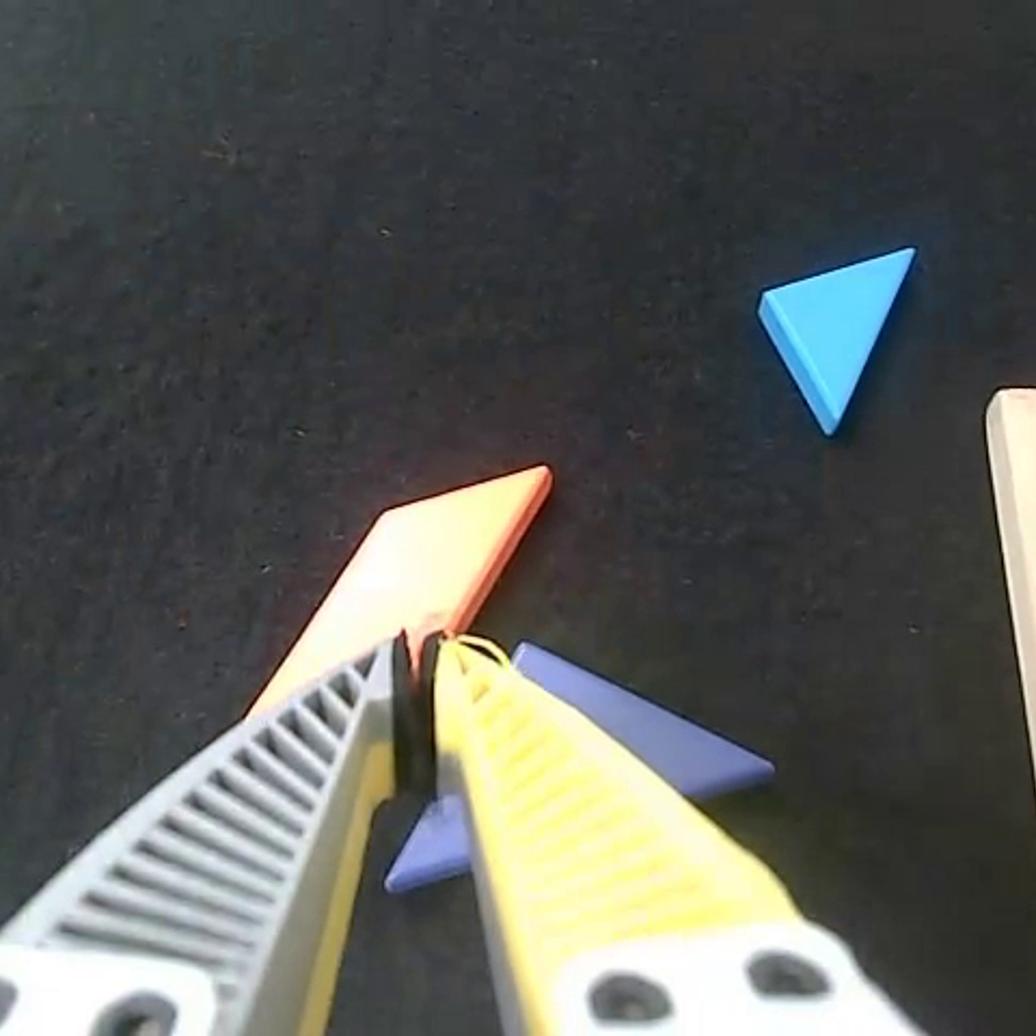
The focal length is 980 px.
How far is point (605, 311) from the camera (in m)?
0.219
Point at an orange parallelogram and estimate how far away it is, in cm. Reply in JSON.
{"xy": [434, 562], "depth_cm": 19.1}
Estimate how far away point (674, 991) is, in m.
0.074
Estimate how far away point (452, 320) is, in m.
0.224
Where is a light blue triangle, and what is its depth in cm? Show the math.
Pixel: (836, 329)
Edge pixels: (762, 293), (874, 344)
Size in pixels = √((874 - 762)² + (344 - 293)²) = 123 px
Physical size ≈ 2.5 cm
Depth = focal length · physical size / size in pixels = 980 · 2.5 / 123 = 19.9 cm
